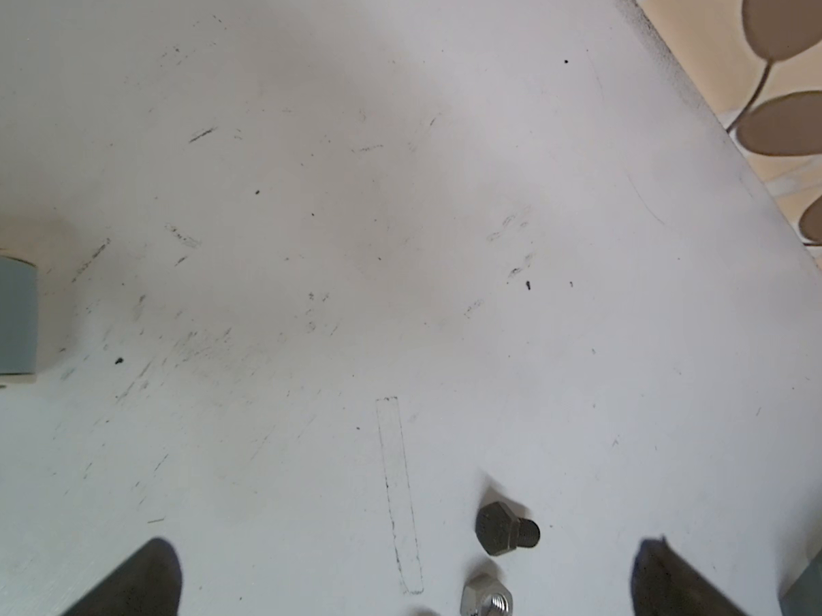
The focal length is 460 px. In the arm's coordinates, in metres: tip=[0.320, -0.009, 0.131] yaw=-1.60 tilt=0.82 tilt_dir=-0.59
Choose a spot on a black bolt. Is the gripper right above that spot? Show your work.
Black bolt: pixel (502, 530)
Spot straight below the gripper: (266, 486)
Error right in the image ~ 0.116 m
Error up in the image ~ -0.027 m
Image right, in the arm's axes = (cos(yaw), sin(yaw)) = (cos(-1.60), sin(-1.60)) = (-0.029, -1.000)
Image up, in the arm's axes = (-sin(yaw), cos(yaw)) = (1.000, -0.029)
Move = error right * image right + error up * image up = 0.116 * (-0.029, -1.000) + (-0.027) * (1.000, -0.029) = (-0.030, -0.115) m
Target = tip + move = (0.320, -0.009) + (-0.030, -0.115) = (0.290, -0.124) m
Length of the move = sqrt((-0.030)**2 + (-0.115)**2) = 0.119 m
Lined up (within 0.02 m)? 0.119 >= 0.02, so no
